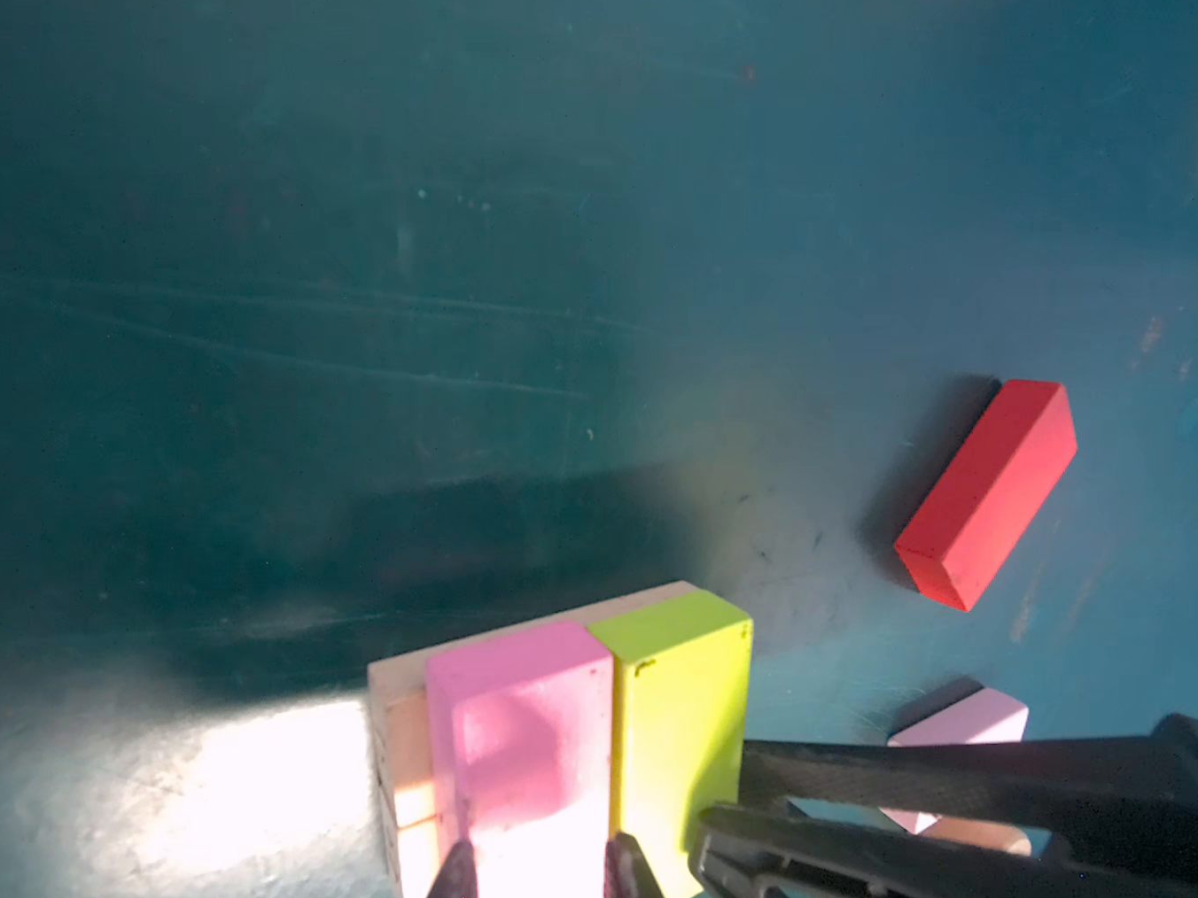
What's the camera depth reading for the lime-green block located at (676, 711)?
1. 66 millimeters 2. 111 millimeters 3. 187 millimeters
2. 111 millimeters
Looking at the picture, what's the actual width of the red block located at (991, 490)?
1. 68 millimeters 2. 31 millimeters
2. 31 millimeters
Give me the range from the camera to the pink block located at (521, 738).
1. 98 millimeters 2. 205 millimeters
1. 98 millimeters
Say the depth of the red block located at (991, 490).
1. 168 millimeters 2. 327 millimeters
1. 168 millimeters
